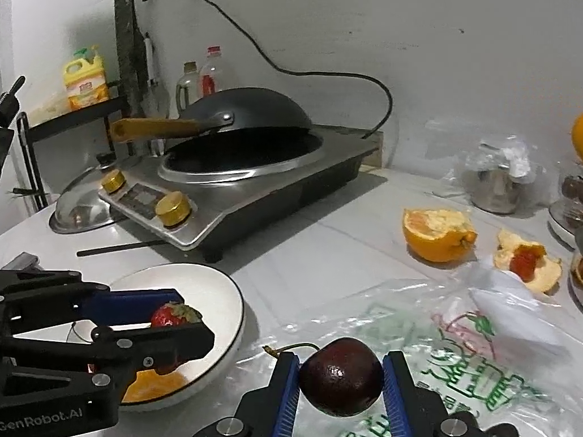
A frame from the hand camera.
Across, is the dark cherry bigger than 40 millimeters?
nope
farther from camera: the yellow bottle or the dark cherry?
yellow bottle
